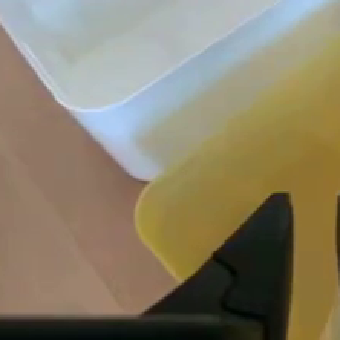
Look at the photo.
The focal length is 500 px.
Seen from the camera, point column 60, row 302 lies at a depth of 273 mm.
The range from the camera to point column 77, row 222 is 295 mm.
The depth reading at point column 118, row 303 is 263 mm.
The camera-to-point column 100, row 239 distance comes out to 286 mm.
